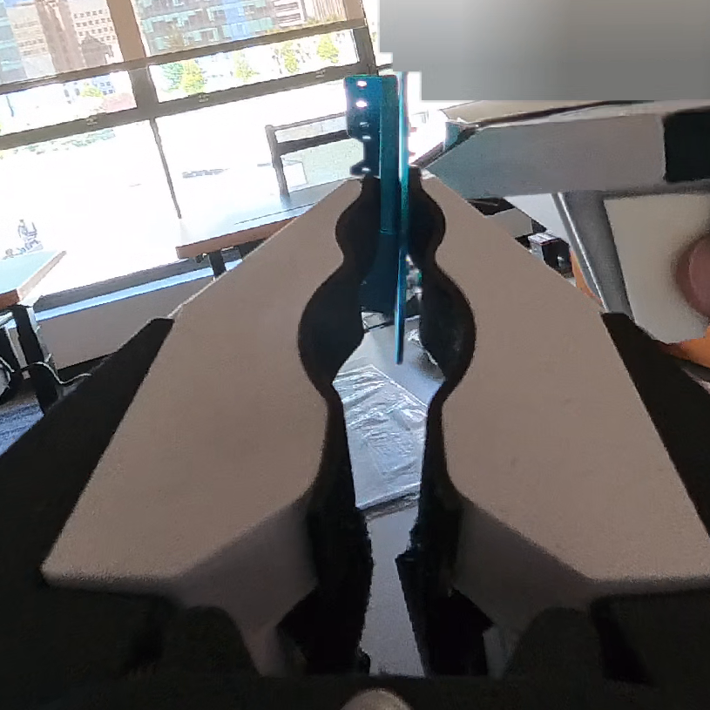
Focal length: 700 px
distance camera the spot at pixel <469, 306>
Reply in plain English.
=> Maybe 9.6 centimetres.
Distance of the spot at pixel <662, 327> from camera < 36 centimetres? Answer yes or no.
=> yes
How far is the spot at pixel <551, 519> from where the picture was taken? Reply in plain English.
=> It's about 7.1 centimetres away.
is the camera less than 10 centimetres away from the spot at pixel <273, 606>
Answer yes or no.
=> yes
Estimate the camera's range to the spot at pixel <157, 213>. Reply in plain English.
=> It's roughly 378.0 centimetres from the lens.
